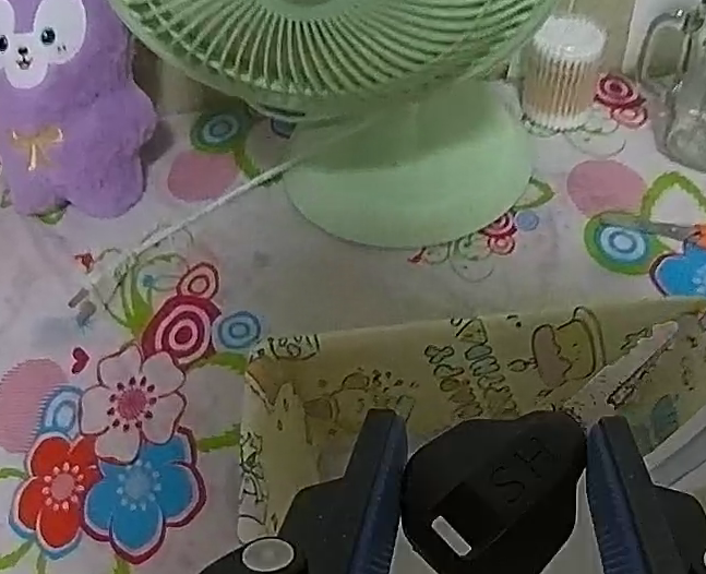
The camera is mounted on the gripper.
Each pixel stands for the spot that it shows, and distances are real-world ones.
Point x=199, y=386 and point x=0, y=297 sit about 7 inches from each other.
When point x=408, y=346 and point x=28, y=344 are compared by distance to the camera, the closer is point x=408, y=346.
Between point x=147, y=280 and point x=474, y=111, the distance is 10 inches.
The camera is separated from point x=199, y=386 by 15 inches.
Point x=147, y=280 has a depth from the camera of 17 inches.
